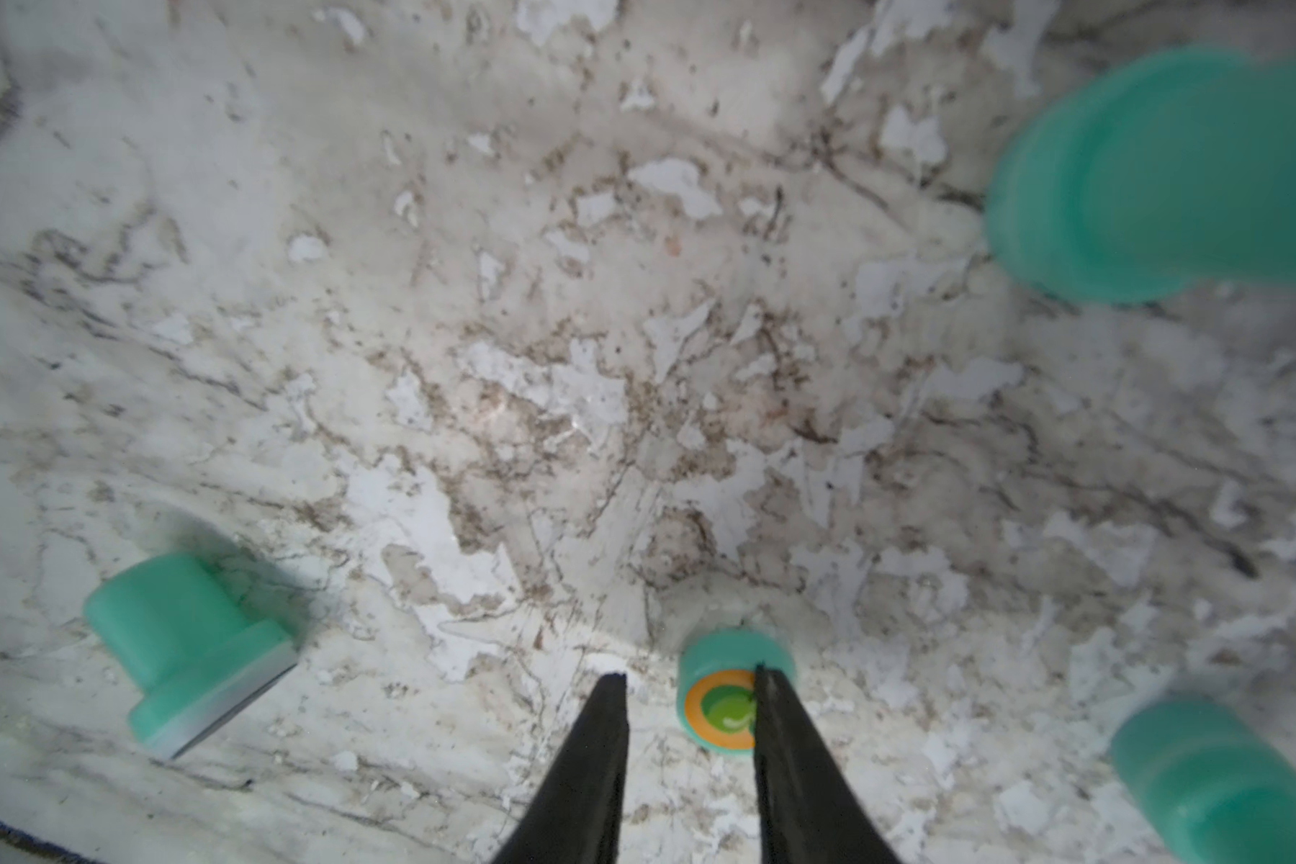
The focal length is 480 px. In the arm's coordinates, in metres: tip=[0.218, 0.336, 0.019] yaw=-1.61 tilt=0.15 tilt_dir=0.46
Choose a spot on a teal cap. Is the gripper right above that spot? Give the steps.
Teal cap: pixel (196, 655)
Going straight down, the gripper lands at: (681, 705)
Gap right in the picture ≈ -0.097 m
Gap up in the picture ≈ 0.005 m
Picture right, in the arm's axes = (cos(yaw), sin(yaw)) = (cos(-1.61), sin(-1.61)) = (-0.039, -0.999)
Picture up, in the arm's axes = (-sin(yaw), cos(yaw)) = (0.999, -0.039)
Move = gap right * picture right + gap up * picture up = -0.097 * (-0.039, -0.999) + 0.005 * (0.999, -0.039) = (0.009, 0.097) m
Goal = tip + move = (0.218, 0.336) + (0.009, 0.097) = (0.227, 0.433) m
Distance to move = sqrt(0.009^2 + 0.097^2) = 0.097 m
Lined up (within 0.02 m)? 0.097 >= 0.02, so no
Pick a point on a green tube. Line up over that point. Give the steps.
Green tube: pixel (1190, 172)
Going straight down, the gripper lands at: (681, 705)
Gap right in the picture ≈ 0.051 m
Gap up in the picture ≈ 0.086 m
Picture right, in the arm's axes = (cos(yaw), sin(yaw)) = (cos(-1.61), sin(-1.61)) = (-0.039, -0.999)
Picture up, in the arm's axes = (-sin(yaw), cos(yaw)) = (0.999, -0.039)
Move = gap right * picture right + gap up * picture up = 0.051 * (-0.039, -0.999) + 0.086 * (0.999, -0.039) = (0.084, -0.054) m
Goal = tip + move = (0.218, 0.336) + (0.084, -0.054) = (0.302, 0.282) m
Distance to move = sqrt(0.084^2 + (-0.054)^2) = 0.100 m
Lined up already (within 0.02 m)? 0.100 >= 0.02, so no
